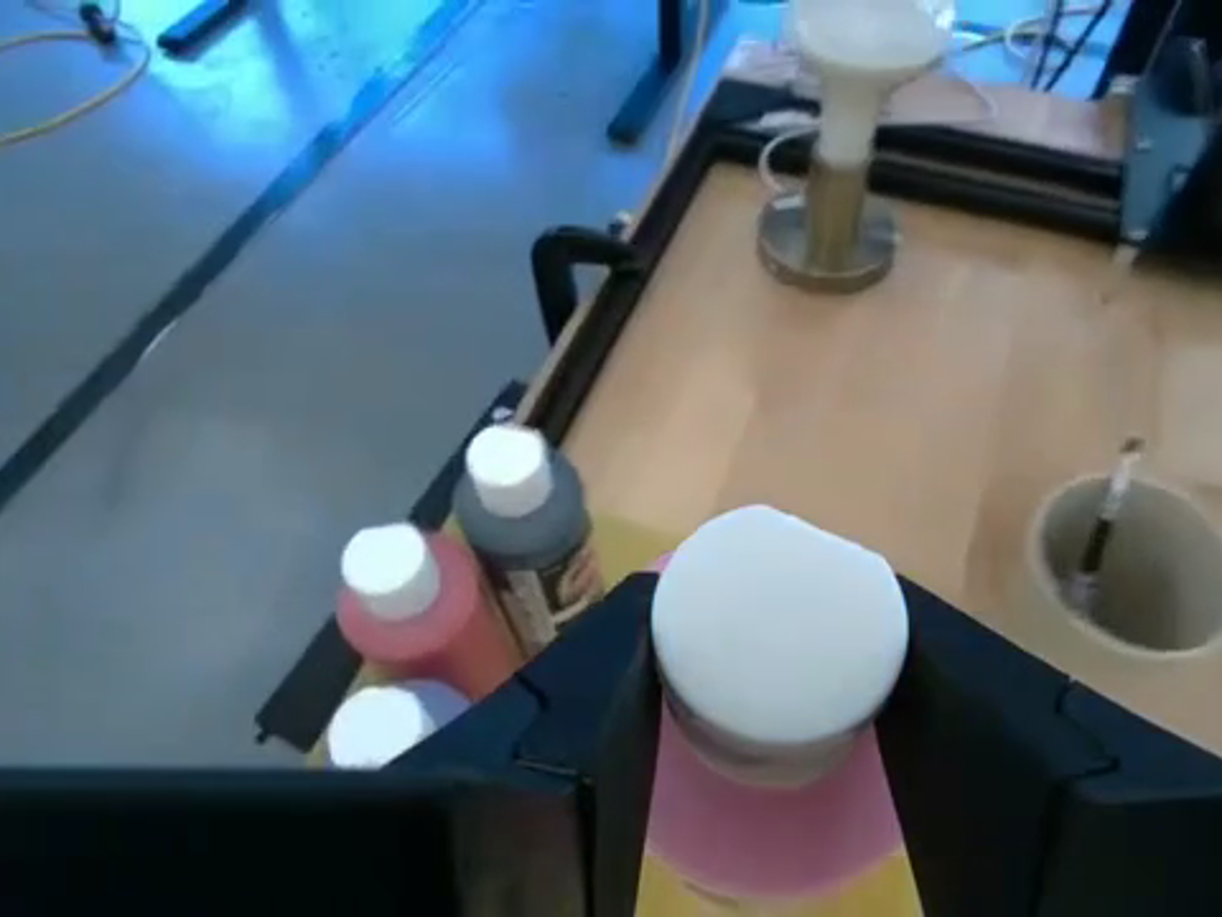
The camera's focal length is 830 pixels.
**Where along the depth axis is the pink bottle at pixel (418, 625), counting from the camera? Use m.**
Looks like 0.280 m.

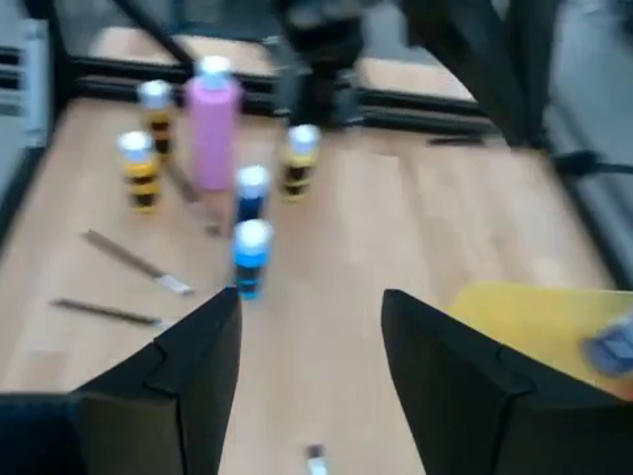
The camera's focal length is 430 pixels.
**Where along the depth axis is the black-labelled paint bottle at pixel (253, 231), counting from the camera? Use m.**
Looks like 0.383 m.

